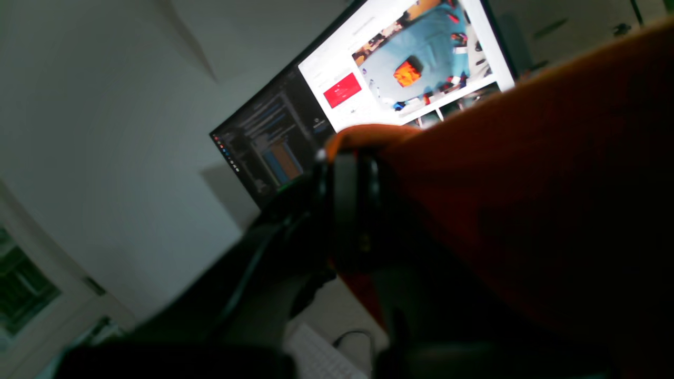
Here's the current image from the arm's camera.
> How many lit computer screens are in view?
One.
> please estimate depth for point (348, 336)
58.7 centimetres.
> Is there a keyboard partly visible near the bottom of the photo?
Yes, part of a white keyboard can be seen near the bottom.
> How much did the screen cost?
Can't tell from the photo.
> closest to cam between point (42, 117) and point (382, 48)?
Point (382, 48).
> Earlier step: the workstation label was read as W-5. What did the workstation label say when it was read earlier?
W-5.
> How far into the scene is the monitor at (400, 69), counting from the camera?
45.2 centimetres.
